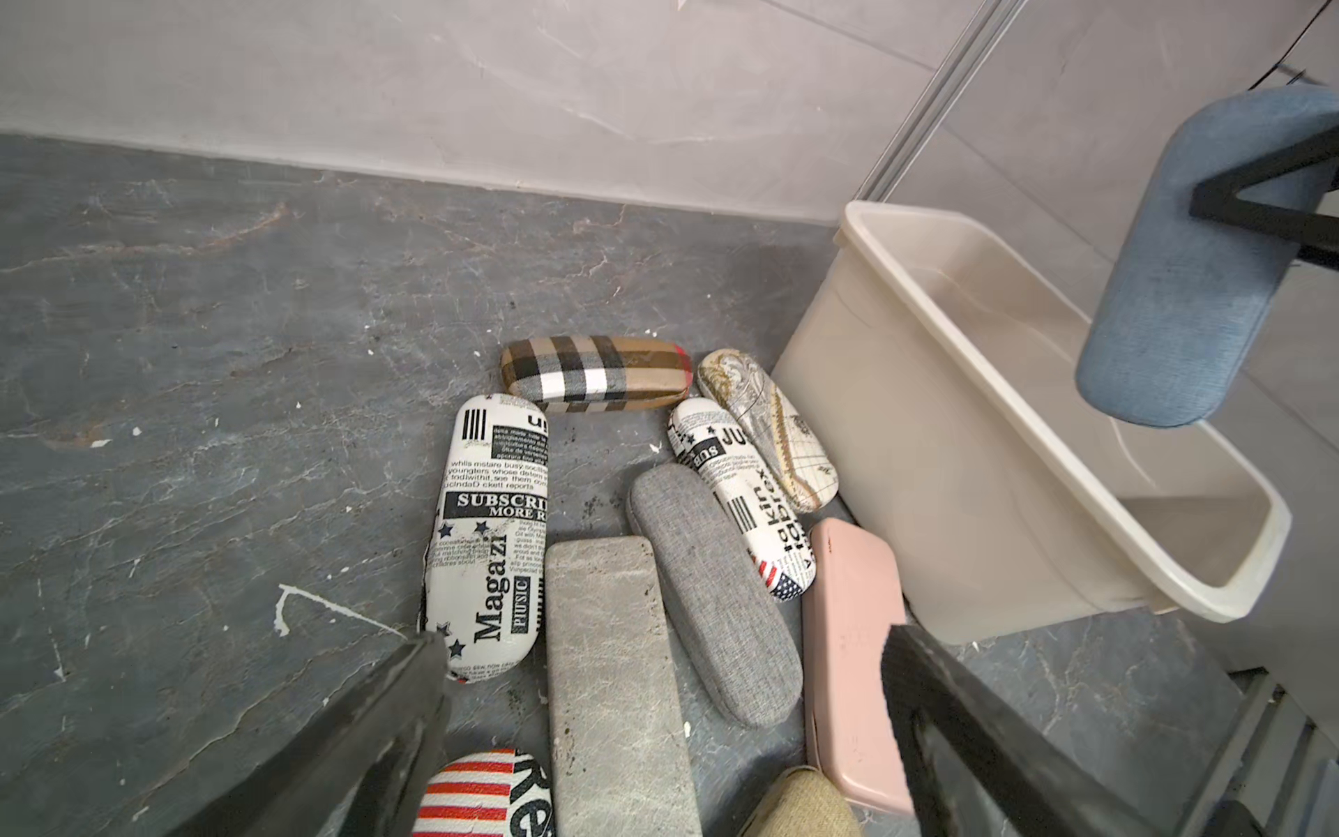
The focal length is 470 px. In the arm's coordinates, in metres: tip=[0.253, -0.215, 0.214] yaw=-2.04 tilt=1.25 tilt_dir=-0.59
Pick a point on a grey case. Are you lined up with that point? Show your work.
Grey case: pixel (718, 602)
Where the gripper would land, going straight down: (540, 781)
Error right in the image ≈ 0.092 m
Error up in the image ≈ 0.085 m
Image right, in the arm's axes = (cos(yaw), sin(yaw)) = (cos(-2.04), sin(-2.04)) = (-0.452, -0.892)
Image up, in the arm's axes = (-sin(yaw), cos(yaw)) = (0.892, -0.452)
Move = error right × image right + error up × image up = 0.092 × (-0.452, -0.892) + 0.085 × (0.892, -0.452) = (0.034, -0.120) m
Target = tip + move = (0.253, -0.215) + (0.034, -0.120) = (0.287, -0.335) m
Length of the move = √(0.034² + (-0.120)²) = 0.125 m
Lined up (within 0.02 m)? 0.125 ≥ 0.02, so no
